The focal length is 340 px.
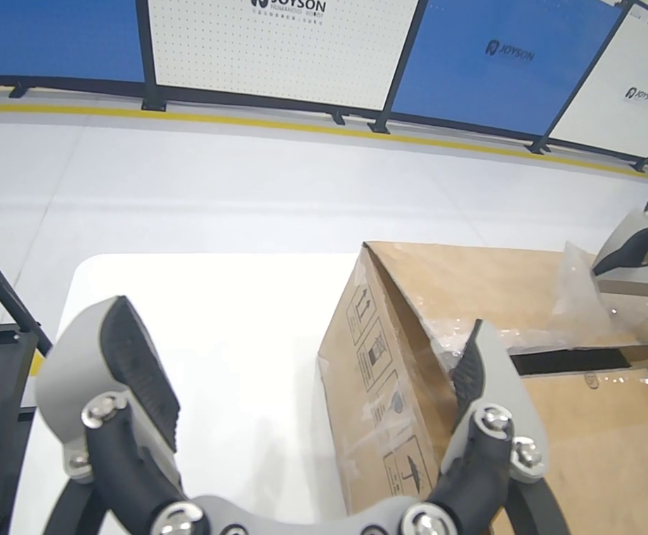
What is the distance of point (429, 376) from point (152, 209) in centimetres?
148.4

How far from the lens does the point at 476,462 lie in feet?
0.219

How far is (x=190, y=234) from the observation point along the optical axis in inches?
53.00

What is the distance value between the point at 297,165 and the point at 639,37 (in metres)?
2.680

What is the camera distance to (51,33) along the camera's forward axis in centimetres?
163.9

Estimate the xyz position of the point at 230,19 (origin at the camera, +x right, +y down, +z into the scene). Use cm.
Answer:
(-49.9, -131.0, 183.7)

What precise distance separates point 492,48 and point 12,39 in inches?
107.86

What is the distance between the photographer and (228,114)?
84.56 inches

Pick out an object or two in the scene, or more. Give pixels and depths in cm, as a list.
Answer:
- white counter [212, 328]: 35.3 cm
- cardboard box [620, 440]: 15.6 cm

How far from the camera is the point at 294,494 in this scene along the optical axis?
259 millimetres

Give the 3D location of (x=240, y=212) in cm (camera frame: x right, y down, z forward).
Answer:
(-37.3, -24.4, 151.0)

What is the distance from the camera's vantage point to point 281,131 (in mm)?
2156

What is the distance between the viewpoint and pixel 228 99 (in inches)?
83.19

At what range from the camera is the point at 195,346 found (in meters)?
0.334

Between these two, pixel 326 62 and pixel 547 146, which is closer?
pixel 326 62

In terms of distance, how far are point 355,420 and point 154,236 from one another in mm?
1272

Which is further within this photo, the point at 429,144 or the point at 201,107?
the point at 429,144

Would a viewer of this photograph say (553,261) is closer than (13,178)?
Yes
